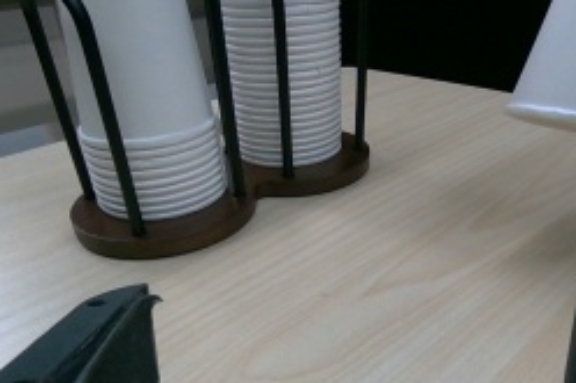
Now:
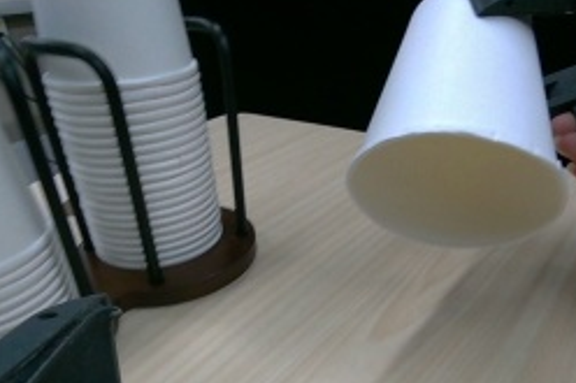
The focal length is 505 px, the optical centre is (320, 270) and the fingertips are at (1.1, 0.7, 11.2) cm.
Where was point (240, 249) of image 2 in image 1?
[356, 159]
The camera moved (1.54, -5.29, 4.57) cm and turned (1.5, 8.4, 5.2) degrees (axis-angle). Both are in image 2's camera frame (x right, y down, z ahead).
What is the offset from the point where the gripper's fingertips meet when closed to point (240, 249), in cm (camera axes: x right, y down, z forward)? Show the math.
In image 1: (356, 159)
Lens distortion: small
Corrected for the turn = (356, 159) rotated by (-1.5, -8.4, -5.2) degrees = (272, 173)
Disparity in y = 173 - 249 = -76 px
Pixels from centre = 173 - 270 = -97 px
Depth = (focal length · move down - pixels from centre · move ahead) / disparity = (505 · (-5.29) - (-97) · 4.57) / (-76) = (-2671.45 - (-443.29)) / (-76) = -2228.16 / (-76) = 29.3 cm
Right of the camera = (x - centre x) · depth / focal length = (240 - 320) · 29.3 / 505 = -4.6 cm
Down from the camera = (y - centre y) · depth / focal length = (249 - 270) · 29.3 / 505 = -1.2 cm
From the fingertips = (right, down, depth) - fingertips = (-4.6, -1.2, 29.3) - (1.1, 0.7, 11.2) = (-5.7, -1.9, 18.1) cm
Is that point where the fingertips would close? no
